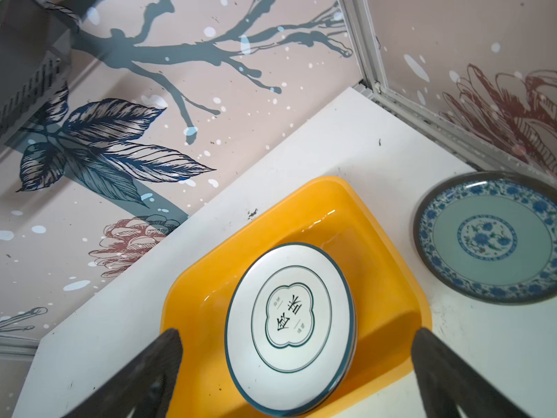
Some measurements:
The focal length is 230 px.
Q: Find the difference in distance from the camera, the spot at pixel (174, 250) versus the blue-green patterned plate at (499, 238).
(1) 0.22 m
(2) 0.36 m
(3) 0.14 m
(4) 0.09 m
A: (2)
Q: Find the distance between the spot at pixel (139, 319) and the camera.
(1) 0.32 m
(2) 0.93 m
(3) 0.55 m
(4) 1.60 m
A: (3)
Q: What distance separates the spot at pixel (350, 393) from the camera?
(1) 0.43 m
(2) 0.20 m
A: (2)
Q: Can you see whether the spot at pixel (215, 328) or the spot at pixel (332, 286) is farther from the camera?
(1) the spot at pixel (215, 328)
(2) the spot at pixel (332, 286)
A: (1)
Q: Range to the spot at pixel (184, 394)?
(1) 0.23 m
(2) 0.34 m
A: (2)
Q: What depth would a depth sensor at the camera report for the spot at pixel (342, 196)?
(1) 0.34 m
(2) 0.19 m
(3) 0.11 m
A: (1)
Q: Measure the straight-line distance from the spot at pixel (139, 319) to the blue-green patterned plate at (499, 238).
(1) 0.32 m
(2) 0.66 m
A: (2)
